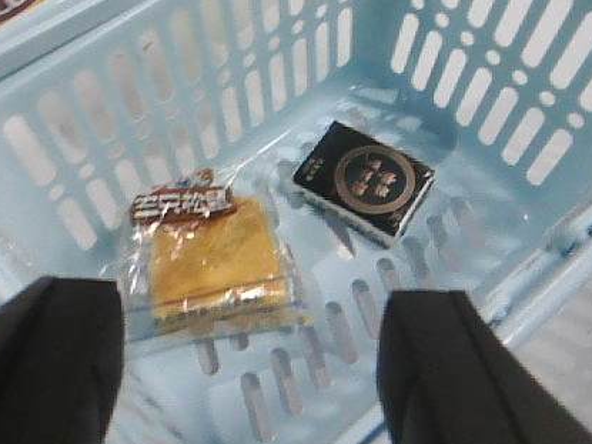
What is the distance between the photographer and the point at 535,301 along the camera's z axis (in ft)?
0.786

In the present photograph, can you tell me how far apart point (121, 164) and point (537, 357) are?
26.2cm

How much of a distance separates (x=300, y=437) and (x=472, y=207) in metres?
0.179

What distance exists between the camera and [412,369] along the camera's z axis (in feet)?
0.321

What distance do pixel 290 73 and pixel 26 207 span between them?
0.185 meters

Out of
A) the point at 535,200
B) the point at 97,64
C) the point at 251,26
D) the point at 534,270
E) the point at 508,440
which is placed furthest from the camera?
the point at 535,200

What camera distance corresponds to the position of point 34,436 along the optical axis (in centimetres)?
8.1

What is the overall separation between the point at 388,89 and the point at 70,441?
1.422ft

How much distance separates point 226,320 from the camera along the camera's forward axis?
15.29 inches

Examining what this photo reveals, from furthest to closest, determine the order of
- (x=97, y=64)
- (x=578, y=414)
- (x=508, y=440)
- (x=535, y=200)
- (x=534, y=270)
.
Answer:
1. (x=535, y=200)
2. (x=578, y=414)
3. (x=97, y=64)
4. (x=534, y=270)
5. (x=508, y=440)

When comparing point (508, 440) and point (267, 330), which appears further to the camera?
point (267, 330)

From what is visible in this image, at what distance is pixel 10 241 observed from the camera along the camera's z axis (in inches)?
12.39

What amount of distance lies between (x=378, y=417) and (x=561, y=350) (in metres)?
0.238

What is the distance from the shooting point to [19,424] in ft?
0.270

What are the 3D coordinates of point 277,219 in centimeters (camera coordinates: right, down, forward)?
(-1.2, -0.2, 45.2)

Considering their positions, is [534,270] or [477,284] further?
[477,284]

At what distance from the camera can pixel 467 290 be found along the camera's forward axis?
1.409 feet

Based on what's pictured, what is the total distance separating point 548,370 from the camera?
1.371 feet

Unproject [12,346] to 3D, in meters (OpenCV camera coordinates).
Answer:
(-0.038, 0.016, 0.093)

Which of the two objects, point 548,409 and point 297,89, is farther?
point 297,89

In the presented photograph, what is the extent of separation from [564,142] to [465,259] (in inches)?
3.52

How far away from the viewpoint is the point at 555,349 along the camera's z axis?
1.388ft

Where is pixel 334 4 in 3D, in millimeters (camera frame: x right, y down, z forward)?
(24, -132, 419)
